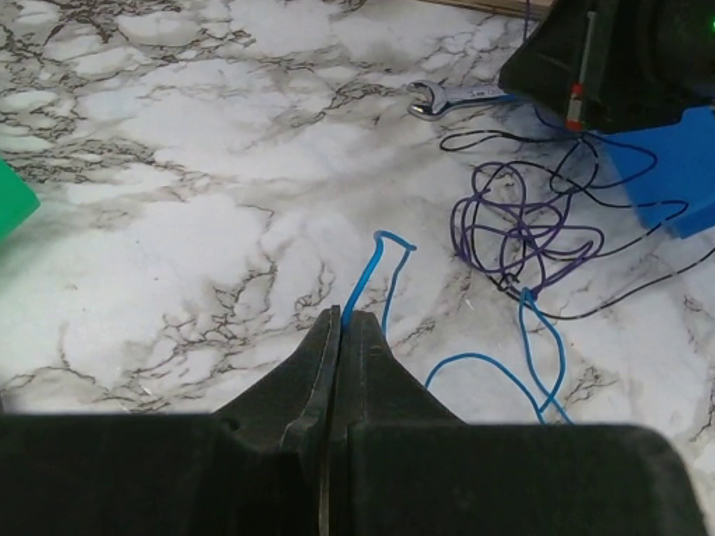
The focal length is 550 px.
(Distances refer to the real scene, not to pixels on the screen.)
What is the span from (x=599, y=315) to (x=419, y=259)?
10.9 cm

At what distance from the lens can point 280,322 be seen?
0.825 ft

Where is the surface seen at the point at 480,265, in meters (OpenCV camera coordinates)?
(0.065, -0.002, 0.289)

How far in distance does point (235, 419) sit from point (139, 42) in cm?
26.2

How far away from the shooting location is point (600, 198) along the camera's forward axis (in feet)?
1.076

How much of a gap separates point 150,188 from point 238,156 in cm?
4.5

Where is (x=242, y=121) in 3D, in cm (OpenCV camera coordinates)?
(-5.9, -7.5, 28.0)

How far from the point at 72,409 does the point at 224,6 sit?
0.220 meters

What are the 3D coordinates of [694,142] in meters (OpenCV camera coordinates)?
(0.178, -0.066, 0.280)

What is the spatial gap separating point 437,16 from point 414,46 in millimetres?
33

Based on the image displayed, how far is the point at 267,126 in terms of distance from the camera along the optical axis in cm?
28.3

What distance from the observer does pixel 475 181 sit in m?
0.307

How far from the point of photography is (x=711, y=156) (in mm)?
275

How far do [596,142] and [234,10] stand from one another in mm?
233

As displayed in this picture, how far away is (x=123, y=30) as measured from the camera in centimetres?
27.9

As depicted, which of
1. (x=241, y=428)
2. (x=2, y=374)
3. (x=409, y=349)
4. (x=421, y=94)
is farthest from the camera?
(x=421, y=94)

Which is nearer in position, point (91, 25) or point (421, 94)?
point (91, 25)

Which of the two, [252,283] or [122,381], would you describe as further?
[252,283]

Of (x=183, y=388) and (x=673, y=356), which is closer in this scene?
(x=183, y=388)

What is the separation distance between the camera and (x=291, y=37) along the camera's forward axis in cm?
30.6

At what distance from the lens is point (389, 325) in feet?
0.869

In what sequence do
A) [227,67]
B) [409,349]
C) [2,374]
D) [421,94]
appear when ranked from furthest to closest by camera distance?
1. [421,94]
2. [227,67]
3. [409,349]
4. [2,374]

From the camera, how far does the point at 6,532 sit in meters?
0.031
